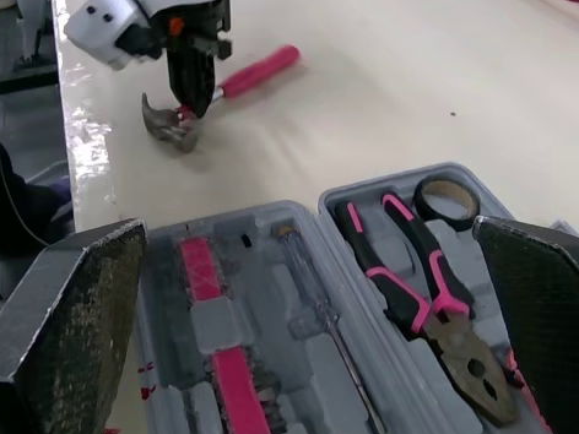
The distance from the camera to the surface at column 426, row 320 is 27cm.
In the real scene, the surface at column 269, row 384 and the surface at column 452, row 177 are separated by 20cm, point to point.
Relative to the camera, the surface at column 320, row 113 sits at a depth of 42cm.
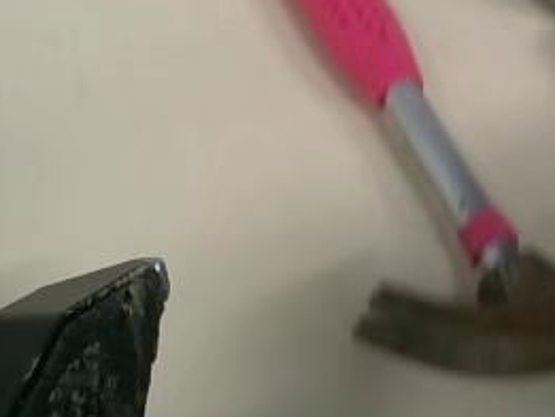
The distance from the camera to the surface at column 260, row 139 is 19cm.
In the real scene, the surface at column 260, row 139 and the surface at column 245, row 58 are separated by 3cm, point to point.
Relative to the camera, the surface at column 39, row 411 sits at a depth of 7cm.
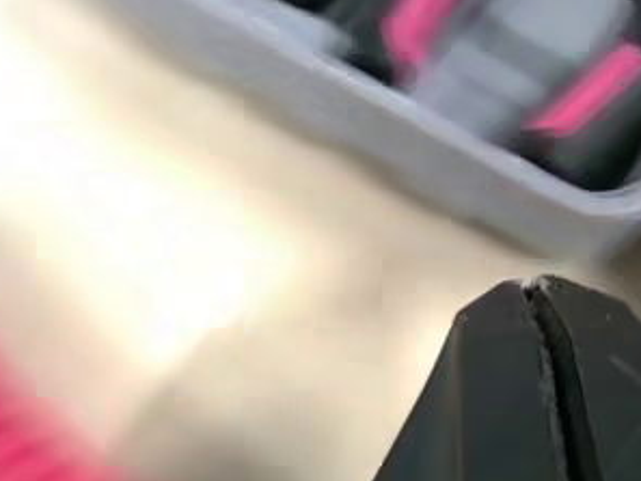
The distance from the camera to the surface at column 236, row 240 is 14cm.
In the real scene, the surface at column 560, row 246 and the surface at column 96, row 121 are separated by 8cm, point to point.
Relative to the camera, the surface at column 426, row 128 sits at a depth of 13cm.
